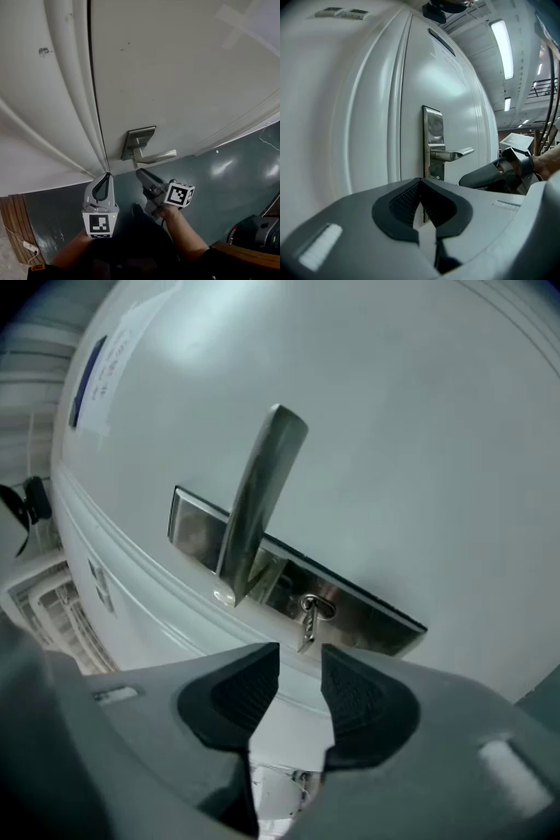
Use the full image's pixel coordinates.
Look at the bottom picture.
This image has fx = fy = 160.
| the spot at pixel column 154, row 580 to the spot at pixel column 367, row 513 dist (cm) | 30.1 |
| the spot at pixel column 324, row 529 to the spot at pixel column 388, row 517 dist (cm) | 5.5 |
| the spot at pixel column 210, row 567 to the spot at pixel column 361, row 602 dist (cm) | 16.2 |
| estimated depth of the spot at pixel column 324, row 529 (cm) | 13.6 |
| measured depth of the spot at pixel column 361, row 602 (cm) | 13.9 |
